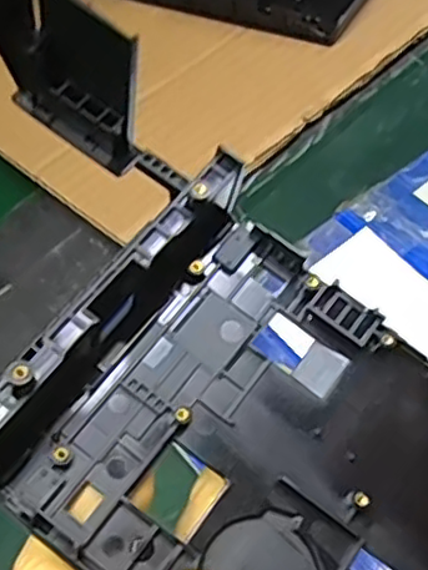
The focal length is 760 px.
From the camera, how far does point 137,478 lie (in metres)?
0.137

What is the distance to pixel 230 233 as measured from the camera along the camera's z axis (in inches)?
6.35

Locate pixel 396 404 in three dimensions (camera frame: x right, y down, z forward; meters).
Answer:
(0.037, 0.024, 0.152)

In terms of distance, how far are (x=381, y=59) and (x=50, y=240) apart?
0.661 ft

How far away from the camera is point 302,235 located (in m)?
0.347

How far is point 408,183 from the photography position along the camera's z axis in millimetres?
360

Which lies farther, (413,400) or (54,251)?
(54,251)

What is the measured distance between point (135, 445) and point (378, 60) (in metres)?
0.326

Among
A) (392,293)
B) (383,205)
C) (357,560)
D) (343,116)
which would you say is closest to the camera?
(357,560)

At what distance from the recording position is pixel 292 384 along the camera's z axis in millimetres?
150

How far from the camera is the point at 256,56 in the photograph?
0.433 m

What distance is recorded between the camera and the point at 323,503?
14.0 centimetres

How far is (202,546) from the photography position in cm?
13.3

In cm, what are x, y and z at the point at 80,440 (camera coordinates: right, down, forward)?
(-2.4, 2.9, 13.9)

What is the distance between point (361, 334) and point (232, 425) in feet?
0.111

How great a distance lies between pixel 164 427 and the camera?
0.464 feet

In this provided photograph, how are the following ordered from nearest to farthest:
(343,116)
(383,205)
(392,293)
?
(392,293) → (383,205) → (343,116)

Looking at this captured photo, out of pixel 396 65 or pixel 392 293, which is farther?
pixel 396 65

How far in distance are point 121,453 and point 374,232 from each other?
0.226m

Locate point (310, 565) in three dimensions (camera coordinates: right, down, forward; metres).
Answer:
(0.018, 0.051, 0.135)

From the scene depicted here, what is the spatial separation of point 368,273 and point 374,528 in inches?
7.75

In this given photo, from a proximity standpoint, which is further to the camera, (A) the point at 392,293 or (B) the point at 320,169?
(B) the point at 320,169

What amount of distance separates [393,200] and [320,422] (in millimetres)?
226
